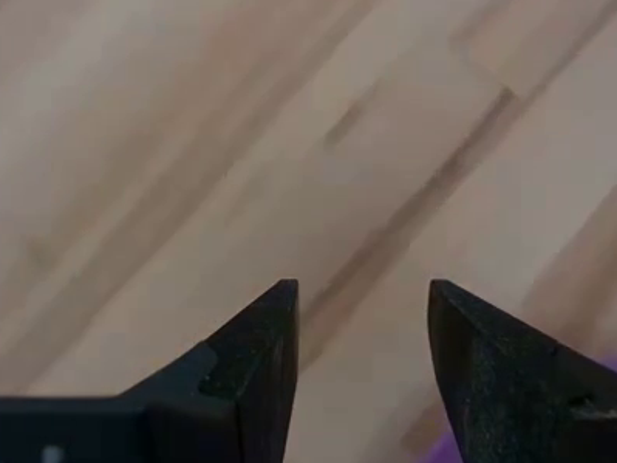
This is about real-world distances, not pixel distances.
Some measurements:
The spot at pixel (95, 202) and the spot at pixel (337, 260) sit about 91 mm from each other.
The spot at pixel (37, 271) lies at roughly 183 mm from the camera.
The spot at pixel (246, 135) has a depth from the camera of 183 mm.
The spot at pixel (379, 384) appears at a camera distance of 175 mm.
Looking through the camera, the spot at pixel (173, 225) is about 182 mm away.
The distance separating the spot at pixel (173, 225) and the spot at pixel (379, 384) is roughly 92 mm.
